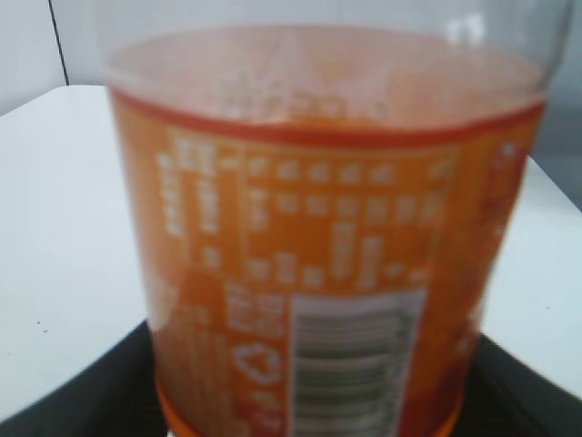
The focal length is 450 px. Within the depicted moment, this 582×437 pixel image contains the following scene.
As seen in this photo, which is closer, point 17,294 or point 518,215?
point 17,294

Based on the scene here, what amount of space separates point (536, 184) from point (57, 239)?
0.384m

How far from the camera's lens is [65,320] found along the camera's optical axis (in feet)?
0.774

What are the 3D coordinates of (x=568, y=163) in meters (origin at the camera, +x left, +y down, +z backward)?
(-0.316, -0.046, -0.514)

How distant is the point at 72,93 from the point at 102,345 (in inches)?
19.05

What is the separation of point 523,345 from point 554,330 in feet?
0.080

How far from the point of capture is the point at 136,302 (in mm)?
250

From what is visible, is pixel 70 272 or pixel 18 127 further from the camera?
pixel 18 127

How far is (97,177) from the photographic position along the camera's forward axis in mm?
386

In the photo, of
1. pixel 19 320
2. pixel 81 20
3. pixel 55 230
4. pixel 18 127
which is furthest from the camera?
pixel 81 20

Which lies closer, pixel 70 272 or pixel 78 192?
pixel 70 272

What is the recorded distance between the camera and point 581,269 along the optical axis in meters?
0.287

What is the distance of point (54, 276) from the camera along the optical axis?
0.268 metres

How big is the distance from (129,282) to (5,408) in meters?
0.088

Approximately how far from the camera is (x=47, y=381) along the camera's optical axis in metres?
0.202

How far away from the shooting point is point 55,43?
2.013 feet

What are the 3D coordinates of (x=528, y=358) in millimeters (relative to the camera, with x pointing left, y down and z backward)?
(-117, 76, -222)

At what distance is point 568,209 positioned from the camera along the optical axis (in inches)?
13.99

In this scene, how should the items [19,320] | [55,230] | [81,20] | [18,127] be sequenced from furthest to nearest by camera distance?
[81,20], [18,127], [55,230], [19,320]

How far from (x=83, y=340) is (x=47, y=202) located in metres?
0.163

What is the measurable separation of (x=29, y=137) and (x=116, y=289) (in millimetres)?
288

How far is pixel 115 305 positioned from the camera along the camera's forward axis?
24.7cm

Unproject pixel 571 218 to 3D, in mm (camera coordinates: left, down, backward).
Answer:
(-213, 12, -343)
